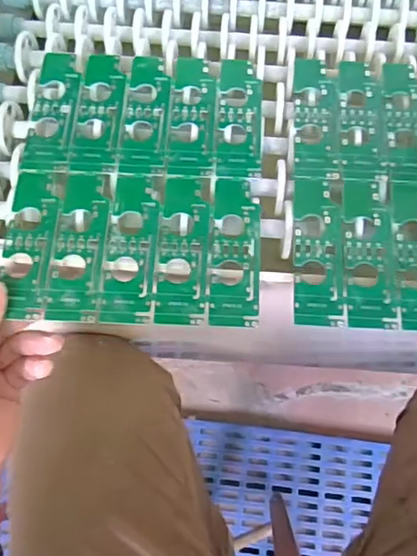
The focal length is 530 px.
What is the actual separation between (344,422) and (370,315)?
932 mm

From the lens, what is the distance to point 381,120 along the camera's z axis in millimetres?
382

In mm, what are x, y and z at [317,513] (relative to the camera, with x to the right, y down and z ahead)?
(230, 493, 1141)

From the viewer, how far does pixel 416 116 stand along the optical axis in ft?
1.252

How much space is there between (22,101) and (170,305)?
222mm

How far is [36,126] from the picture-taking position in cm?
39.9

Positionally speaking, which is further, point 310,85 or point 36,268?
point 310,85

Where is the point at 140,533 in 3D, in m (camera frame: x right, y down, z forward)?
(-0.055, 0.209, 0.455)

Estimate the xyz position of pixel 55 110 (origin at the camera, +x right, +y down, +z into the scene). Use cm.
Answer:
(-11.3, -12.4, 39.2)

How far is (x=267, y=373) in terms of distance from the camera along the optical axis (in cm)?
126.7

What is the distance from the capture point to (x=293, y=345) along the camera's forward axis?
62.6cm

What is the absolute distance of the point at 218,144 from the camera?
0.379 m

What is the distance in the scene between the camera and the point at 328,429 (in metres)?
1.204

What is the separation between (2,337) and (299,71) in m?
0.288

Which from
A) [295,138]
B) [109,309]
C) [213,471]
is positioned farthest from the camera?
[213,471]

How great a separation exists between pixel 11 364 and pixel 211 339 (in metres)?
0.309

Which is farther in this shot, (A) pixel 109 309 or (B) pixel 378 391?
(B) pixel 378 391

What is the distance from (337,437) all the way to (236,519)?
27.5 cm

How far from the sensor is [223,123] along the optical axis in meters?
0.385

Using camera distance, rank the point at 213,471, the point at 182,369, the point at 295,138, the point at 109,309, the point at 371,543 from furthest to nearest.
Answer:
1. the point at 182,369
2. the point at 213,471
3. the point at 371,543
4. the point at 295,138
5. the point at 109,309

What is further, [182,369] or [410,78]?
[182,369]

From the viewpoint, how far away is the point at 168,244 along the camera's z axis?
354 millimetres

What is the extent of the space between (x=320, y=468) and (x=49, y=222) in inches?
38.99
